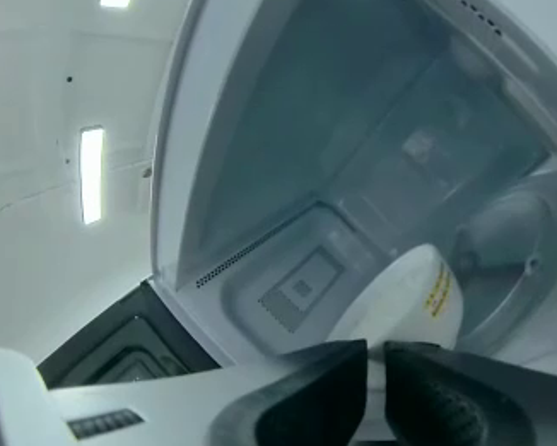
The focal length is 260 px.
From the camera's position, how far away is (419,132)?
0.284 m

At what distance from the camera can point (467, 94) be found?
22.2 cm

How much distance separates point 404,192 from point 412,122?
0.102m

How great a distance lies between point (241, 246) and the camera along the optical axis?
0.984 ft

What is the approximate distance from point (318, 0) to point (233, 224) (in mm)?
187

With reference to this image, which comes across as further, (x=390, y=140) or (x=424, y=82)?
(x=390, y=140)

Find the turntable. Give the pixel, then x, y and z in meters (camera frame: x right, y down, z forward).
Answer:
(547, 240), at (0.159, 0.012, 0.100)

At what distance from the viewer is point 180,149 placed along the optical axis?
0.136m

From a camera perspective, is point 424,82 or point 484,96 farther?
point 424,82

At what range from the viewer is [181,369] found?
0.226 m

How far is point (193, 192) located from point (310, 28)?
0.100m

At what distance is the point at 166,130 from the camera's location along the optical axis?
0.447 ft

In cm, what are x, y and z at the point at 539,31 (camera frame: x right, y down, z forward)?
(5.2, -4.4, 2.8)

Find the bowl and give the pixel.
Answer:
(409, 303)

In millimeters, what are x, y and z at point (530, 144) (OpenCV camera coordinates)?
(272, -93, 188)

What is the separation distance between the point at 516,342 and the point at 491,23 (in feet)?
0.443

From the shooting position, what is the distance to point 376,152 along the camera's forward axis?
0.335 metres

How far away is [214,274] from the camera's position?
27.1cm

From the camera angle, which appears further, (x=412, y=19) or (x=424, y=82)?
(x=424, y=82)
